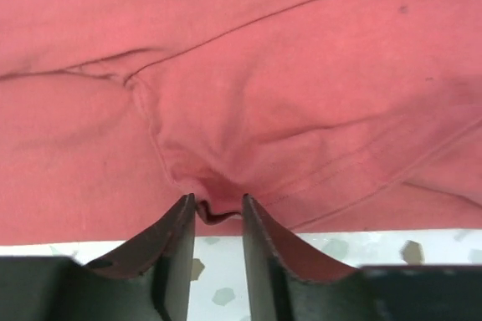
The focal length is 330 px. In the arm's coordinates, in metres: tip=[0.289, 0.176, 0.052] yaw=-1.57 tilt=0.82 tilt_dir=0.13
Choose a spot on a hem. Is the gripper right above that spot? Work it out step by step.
Hem: pixel (223, 207)
Spot straight below the gripper: (225, 194)
Gap right in the picture ≈ -0.002 m
Gap up in the picture ≈ -0.007 m
Picture right, in the arm's axes = (cos(yaw), sin(yaw)) = (cos(-1.57), sin(-1.57)) = (0.001, -1.000)
Picture up, in the arm's axes = (-sin(yaw), cos(yaw)) = (1.000, 0.001)
Move = gap right × picture right + gap up × picture up = -0.002 × (0.001, -1.000) + (-0.007) × (1.000, 0.001) = (-0.007, 0.002) m
New position = tip + move = (0.289, 0.176) + (-0.007, 0.002) = (0.282, 0.178) m
Length of the move = √((-0.007)² + 0.002²) = 0.007 m
Lined up (within 0.02 m)? 0.007 < 0.02, so yes
